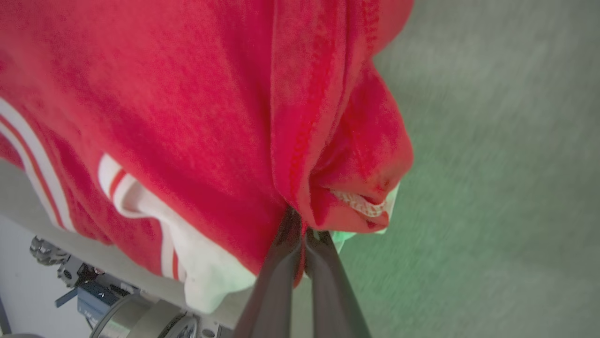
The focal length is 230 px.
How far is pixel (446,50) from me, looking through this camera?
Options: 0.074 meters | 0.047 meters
0.074 meters
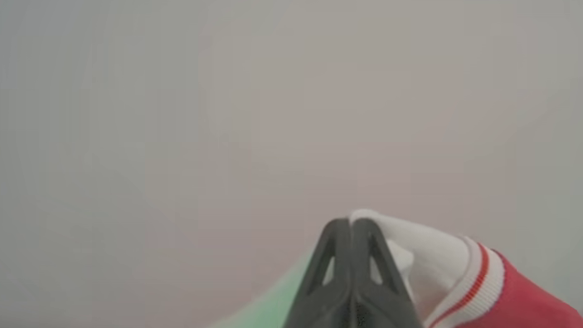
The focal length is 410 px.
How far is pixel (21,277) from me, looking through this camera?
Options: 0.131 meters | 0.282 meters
0.282 meters
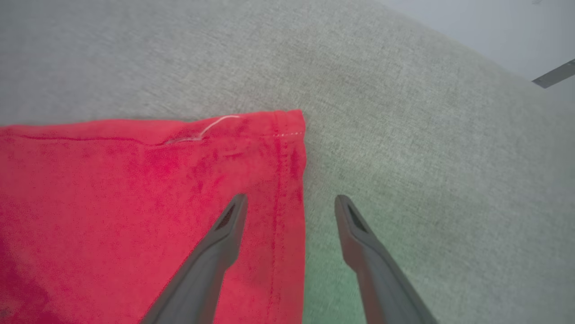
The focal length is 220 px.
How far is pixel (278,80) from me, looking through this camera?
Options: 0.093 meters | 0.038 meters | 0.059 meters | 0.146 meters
0.146 meters
